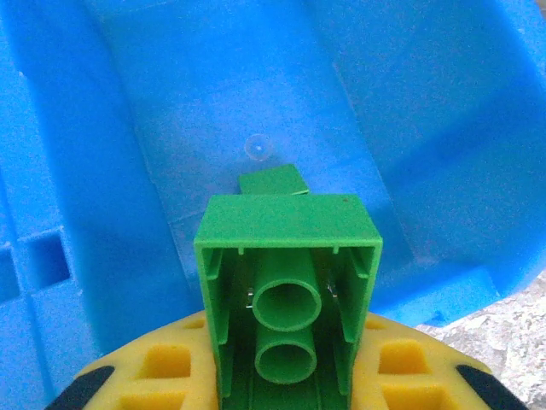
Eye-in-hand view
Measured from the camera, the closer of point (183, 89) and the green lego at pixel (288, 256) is the green lego at pixel (288, 256).
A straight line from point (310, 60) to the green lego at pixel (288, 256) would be 169 millimeters long.
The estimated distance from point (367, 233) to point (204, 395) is 44 millimeters.
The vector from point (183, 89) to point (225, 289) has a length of 157 millimeters.
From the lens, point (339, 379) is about 77 millimeters away.
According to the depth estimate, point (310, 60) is 208 millimeters from the camera.
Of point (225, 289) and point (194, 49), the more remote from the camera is point (194, 49).
